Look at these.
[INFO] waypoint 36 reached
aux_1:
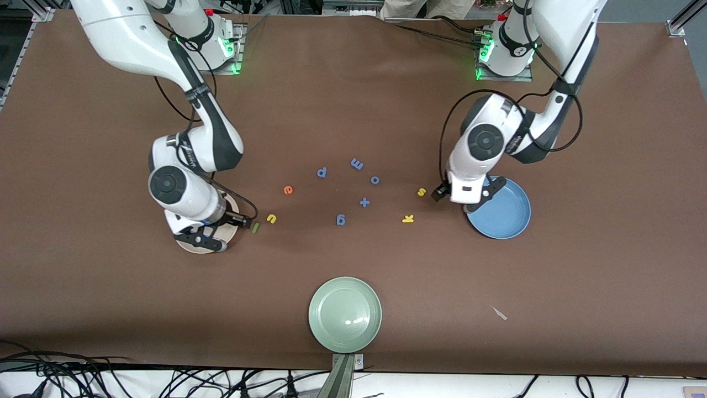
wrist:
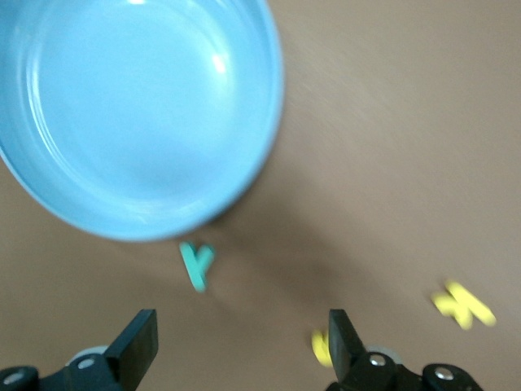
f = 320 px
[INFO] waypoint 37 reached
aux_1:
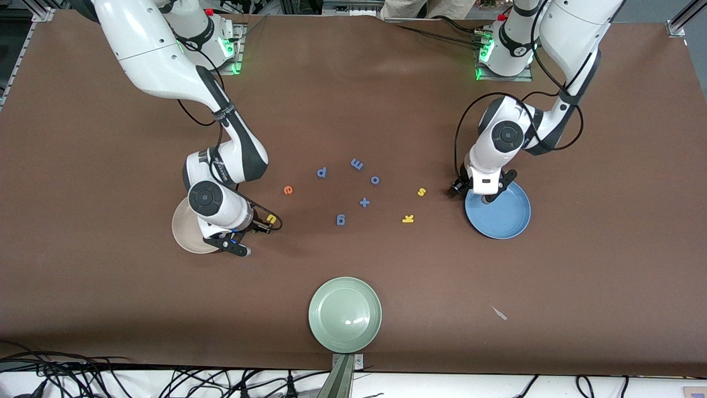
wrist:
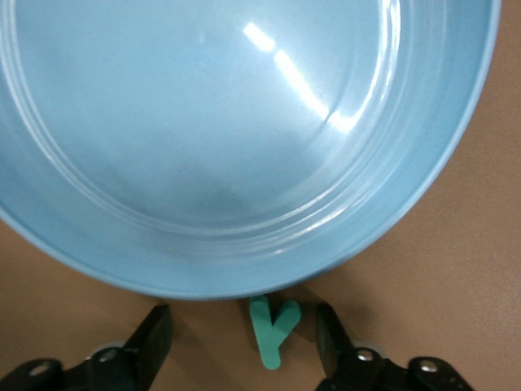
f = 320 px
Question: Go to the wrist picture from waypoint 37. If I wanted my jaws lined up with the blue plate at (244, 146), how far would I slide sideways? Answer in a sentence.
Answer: The side offset from the fingertips to the blue plate at (244, 146) works out to 3 millimetres to the right.

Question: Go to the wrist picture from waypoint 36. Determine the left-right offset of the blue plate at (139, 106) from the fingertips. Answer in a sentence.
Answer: Seen from the wrist camera, the blue plate at (139, 106) is offset from the fingertips by 75 millimetres to the left.

